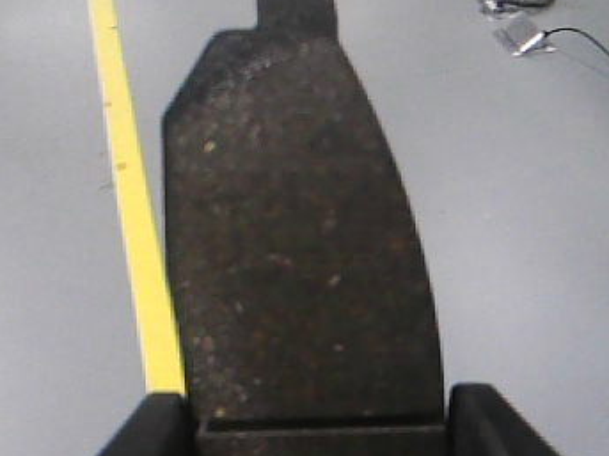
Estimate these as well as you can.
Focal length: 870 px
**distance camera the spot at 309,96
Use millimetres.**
106 millimetres

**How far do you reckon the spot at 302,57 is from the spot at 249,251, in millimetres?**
24 millimetres

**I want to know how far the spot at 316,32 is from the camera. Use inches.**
4.5 inches

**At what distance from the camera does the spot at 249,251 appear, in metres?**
0.107 metres

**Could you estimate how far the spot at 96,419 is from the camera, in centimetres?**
200.3 centimetres

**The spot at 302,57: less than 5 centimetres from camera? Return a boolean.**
false

